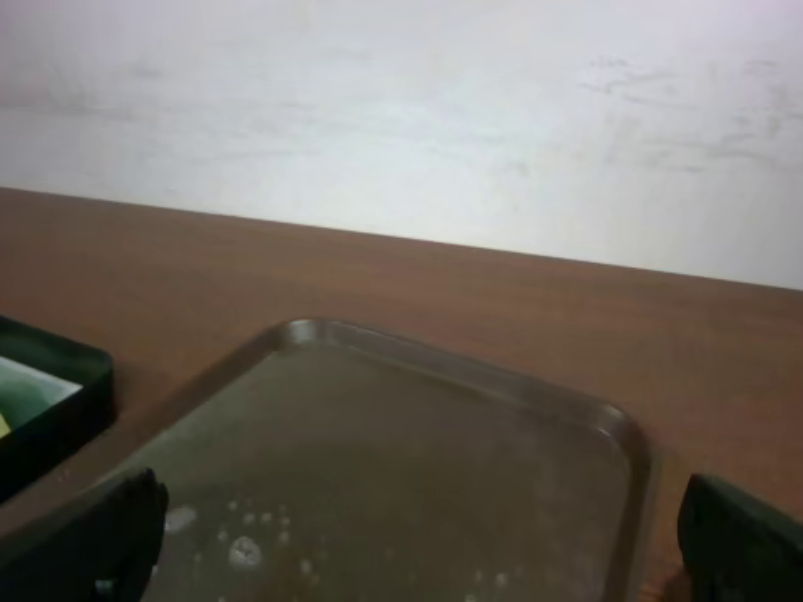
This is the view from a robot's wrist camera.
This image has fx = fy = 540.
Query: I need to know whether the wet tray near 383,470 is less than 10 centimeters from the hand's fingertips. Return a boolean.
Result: False
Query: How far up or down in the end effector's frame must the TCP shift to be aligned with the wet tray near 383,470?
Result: 16.0 centimeters down
